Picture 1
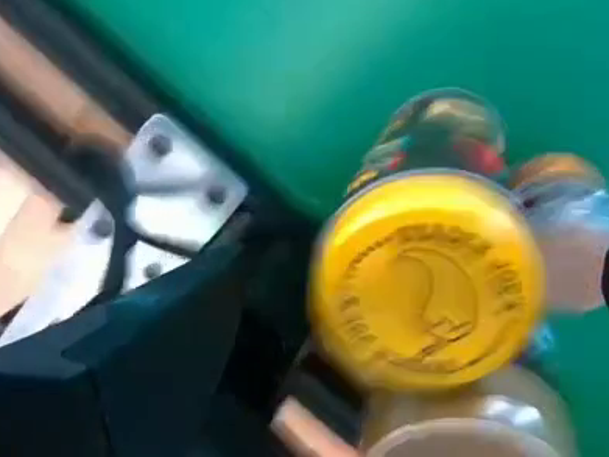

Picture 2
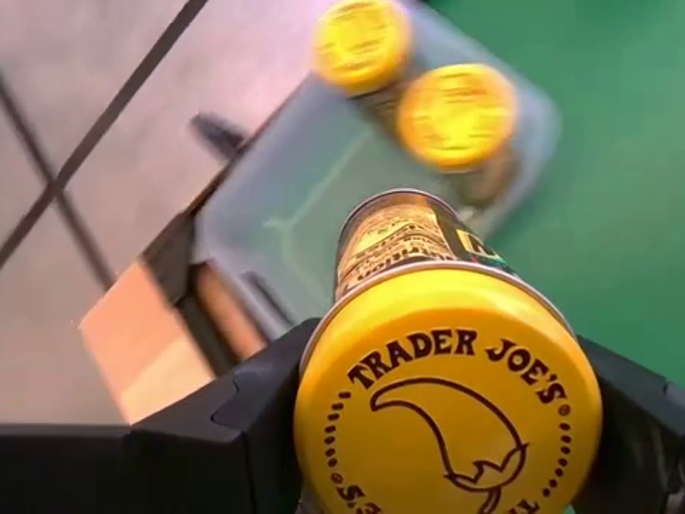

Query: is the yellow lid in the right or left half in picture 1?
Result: right
